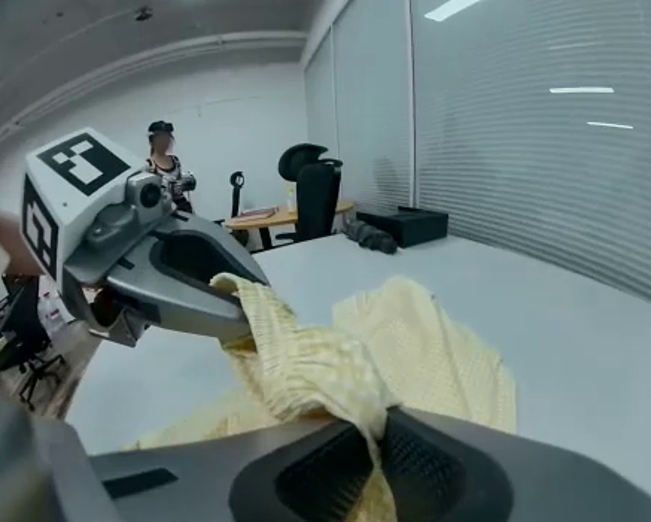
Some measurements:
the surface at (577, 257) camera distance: 365 mm
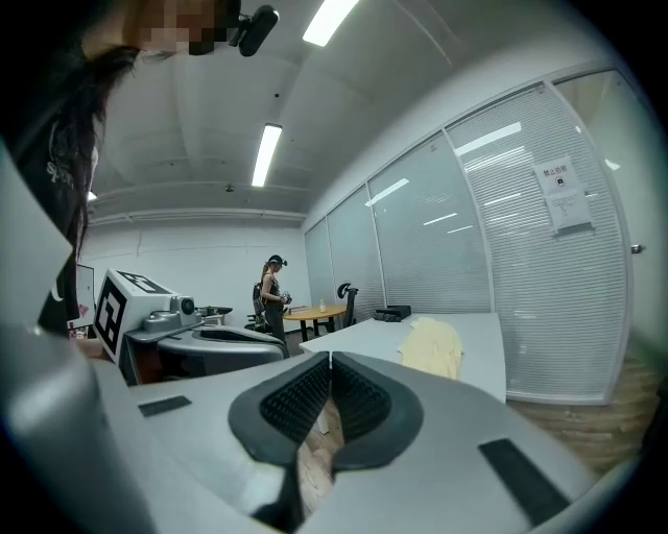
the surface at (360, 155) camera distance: 1904 mm
